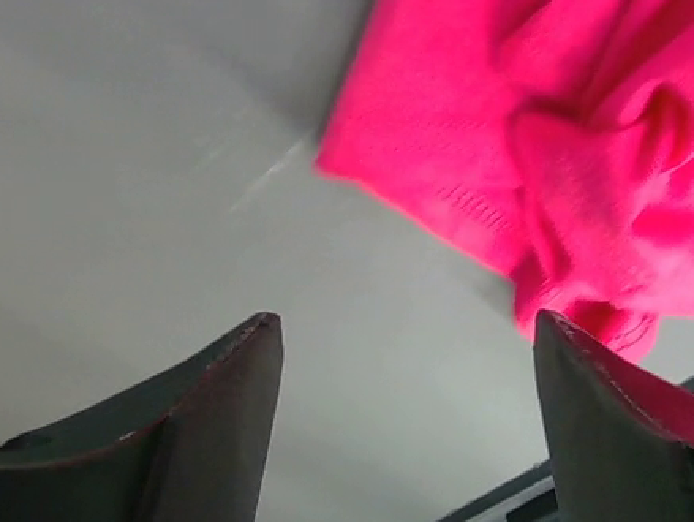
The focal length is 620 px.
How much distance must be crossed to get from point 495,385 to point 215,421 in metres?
0.166

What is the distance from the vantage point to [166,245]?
20.4 cm

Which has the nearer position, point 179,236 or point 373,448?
point 179,236

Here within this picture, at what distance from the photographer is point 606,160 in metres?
0.147

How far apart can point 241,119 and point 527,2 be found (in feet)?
0.273

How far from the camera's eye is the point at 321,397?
25.0 cm

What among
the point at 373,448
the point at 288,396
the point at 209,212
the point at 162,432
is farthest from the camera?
the point at 373,448

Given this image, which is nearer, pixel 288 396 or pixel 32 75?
pixel 32 75

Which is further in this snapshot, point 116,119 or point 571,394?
point 116,119

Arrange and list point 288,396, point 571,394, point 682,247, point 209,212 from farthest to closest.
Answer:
point 288,396, point 209,212, point 682,247, point 571,394

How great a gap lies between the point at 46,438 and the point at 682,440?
76mm

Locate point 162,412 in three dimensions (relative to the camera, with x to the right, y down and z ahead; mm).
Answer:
(-26, 21, 90)

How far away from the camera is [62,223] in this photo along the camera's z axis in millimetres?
199

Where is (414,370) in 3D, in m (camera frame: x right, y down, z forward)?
(0.027, 0.043, 0.241)

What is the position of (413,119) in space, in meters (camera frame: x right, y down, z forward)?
(0.018, -0.039, 0.167)

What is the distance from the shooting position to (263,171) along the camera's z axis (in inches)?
7.33

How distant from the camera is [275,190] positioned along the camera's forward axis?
0.191m

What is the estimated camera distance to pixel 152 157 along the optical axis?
0.184 metres

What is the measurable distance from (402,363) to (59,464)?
0.602 feet

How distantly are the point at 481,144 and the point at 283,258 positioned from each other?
0.247 ft

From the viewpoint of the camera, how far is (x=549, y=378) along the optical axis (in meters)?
0.130

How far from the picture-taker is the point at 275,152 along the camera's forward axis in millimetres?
182
